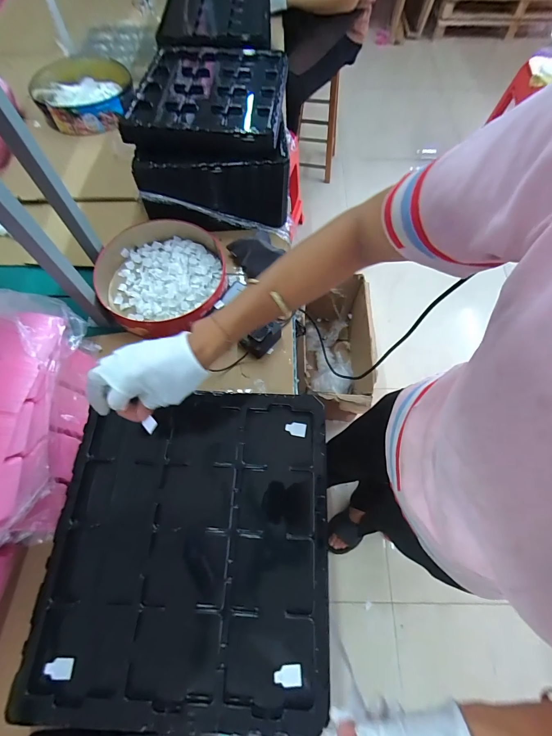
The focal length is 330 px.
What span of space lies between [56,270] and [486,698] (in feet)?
5.09

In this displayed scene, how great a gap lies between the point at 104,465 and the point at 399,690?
1.15 metres

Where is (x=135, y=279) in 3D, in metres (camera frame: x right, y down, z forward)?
(-0.326, -0.205, 0.768)

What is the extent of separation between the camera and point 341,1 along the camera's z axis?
3.980 ft

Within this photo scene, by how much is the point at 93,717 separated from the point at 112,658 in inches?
1.82

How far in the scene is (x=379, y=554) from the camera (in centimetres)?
120.2

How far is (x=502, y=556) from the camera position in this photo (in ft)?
0.78

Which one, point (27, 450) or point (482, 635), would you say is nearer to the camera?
point (27, 450)

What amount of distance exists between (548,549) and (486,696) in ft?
4.00

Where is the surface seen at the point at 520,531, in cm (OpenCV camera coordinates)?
(16.3, 11.0, 22.1)

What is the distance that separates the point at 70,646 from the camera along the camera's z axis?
1.218 feet

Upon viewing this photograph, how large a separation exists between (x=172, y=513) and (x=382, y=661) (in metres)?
1.04

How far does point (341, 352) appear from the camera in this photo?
4.908ft

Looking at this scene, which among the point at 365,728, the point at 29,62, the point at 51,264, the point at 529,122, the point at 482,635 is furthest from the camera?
the point at 29,62

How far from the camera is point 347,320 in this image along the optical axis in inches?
58.60

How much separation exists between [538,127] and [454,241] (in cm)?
8.0

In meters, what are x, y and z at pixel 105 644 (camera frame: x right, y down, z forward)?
(-0.190, 0.308, 0.369)

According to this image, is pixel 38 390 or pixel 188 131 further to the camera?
pixel 188 131

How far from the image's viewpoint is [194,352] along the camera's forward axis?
1.235 feet

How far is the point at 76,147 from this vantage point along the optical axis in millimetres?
1087

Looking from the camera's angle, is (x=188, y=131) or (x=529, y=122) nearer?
(x=529, y=122)

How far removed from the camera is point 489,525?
0.24 m

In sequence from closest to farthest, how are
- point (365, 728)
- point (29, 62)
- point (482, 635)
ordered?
point (365, 728) < point (482, 635) < point (29, 62)
